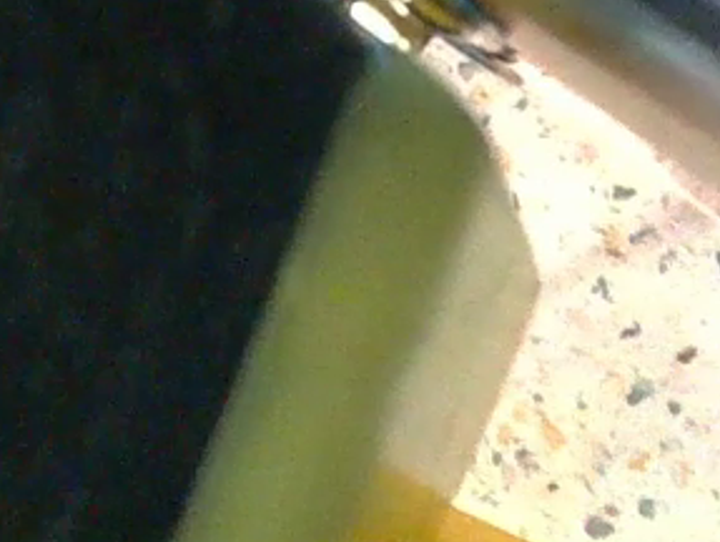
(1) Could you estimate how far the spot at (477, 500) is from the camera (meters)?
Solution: 0.126
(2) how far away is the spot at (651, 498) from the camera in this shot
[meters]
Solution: 0.122
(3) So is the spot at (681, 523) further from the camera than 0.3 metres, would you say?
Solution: No
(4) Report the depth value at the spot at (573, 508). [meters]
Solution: 0.124
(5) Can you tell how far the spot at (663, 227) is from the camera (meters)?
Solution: 0.119
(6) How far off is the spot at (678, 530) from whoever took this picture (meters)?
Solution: 0.122
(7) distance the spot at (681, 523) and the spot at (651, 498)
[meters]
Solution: 0.004
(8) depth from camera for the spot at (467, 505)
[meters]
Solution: 0.126
